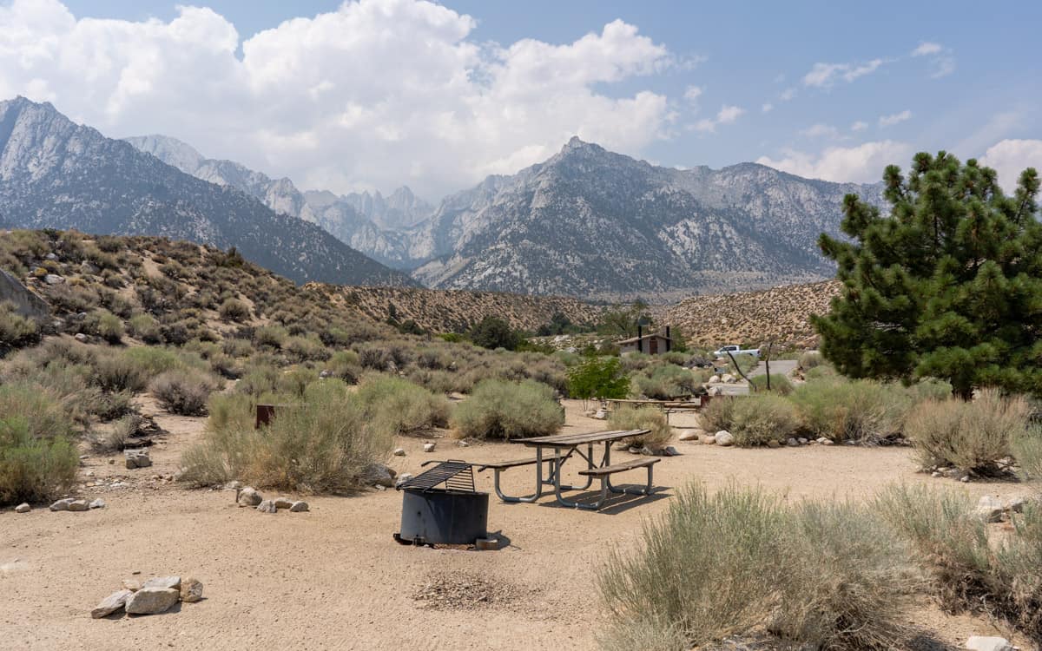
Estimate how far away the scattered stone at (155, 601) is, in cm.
442.2
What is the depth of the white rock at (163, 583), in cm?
466.0
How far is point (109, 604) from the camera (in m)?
4.39
